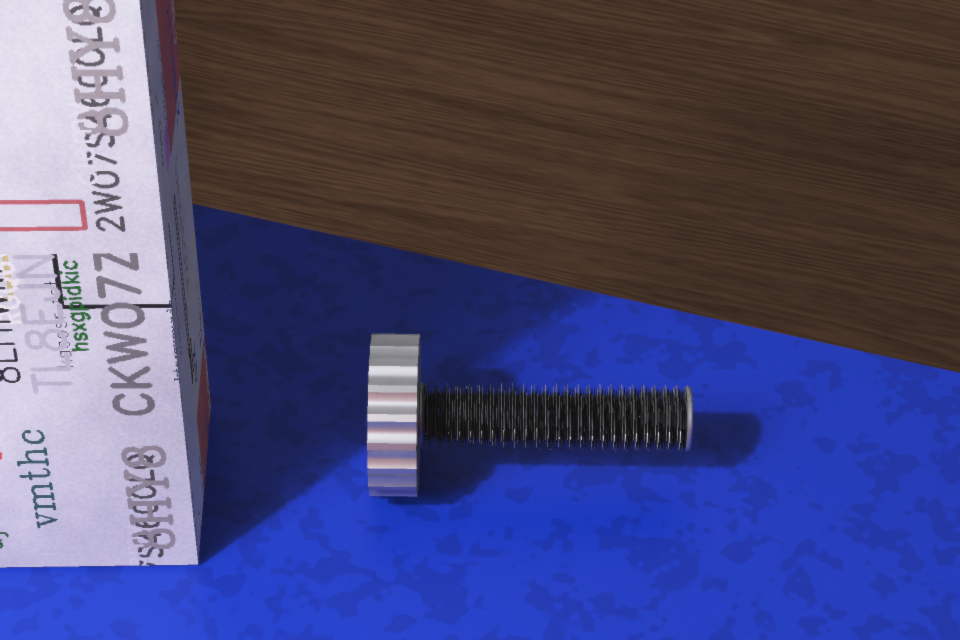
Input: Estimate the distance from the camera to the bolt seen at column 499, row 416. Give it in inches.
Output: It's 22.0 in away.
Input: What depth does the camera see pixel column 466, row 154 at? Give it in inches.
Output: It's roughly 78.6 in from the lens.
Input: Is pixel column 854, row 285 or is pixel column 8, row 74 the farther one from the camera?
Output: Looks like pixel column 854, row 285.
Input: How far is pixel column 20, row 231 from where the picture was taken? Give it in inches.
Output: Around 19.1 in.
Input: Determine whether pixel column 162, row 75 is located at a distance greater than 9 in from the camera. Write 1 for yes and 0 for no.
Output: 1
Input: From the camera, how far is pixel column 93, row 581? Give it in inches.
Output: Around 21.7 in.
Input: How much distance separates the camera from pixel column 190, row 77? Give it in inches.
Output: 81.6 in, roughly.
